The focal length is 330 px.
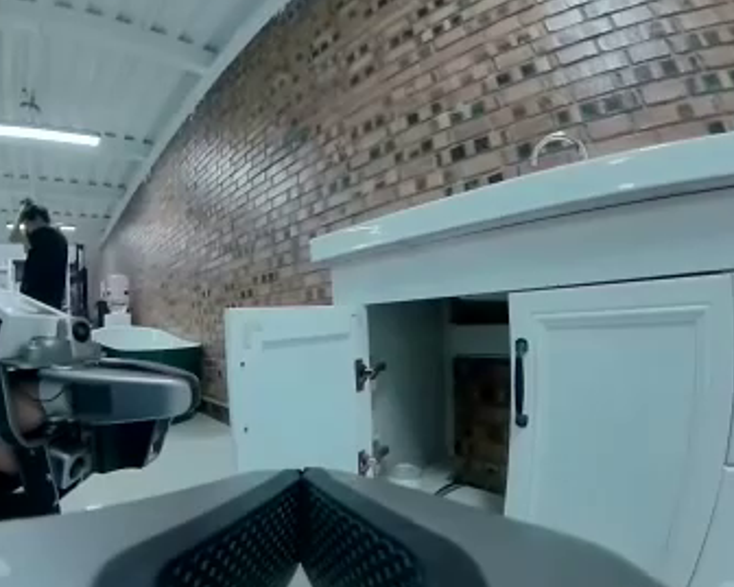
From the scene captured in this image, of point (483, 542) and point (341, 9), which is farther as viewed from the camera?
point (341, 9)

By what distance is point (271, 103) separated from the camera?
157.1 centimetres

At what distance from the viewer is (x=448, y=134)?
0.985m

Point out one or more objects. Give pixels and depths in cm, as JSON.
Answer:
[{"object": "open door", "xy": [293, 389], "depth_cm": 49.0}]

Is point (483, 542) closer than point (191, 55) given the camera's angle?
Yes

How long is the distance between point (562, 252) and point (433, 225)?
0.604 ft

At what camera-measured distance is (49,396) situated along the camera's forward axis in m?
0.148

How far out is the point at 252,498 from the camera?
0.080 metres

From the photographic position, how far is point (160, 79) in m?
2.176

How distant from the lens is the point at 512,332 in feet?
1.504

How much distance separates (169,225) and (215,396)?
63.47 inches

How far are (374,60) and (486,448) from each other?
1399 mm

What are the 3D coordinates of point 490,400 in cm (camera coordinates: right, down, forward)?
(35.1, 29.4, 89.6)

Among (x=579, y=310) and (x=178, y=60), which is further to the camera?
(x=178, y=60)

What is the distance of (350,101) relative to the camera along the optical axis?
48.53 inches

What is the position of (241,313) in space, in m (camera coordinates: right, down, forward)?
(-0.173, 0.027, 0.432)

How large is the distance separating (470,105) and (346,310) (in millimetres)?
778

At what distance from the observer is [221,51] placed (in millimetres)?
2076
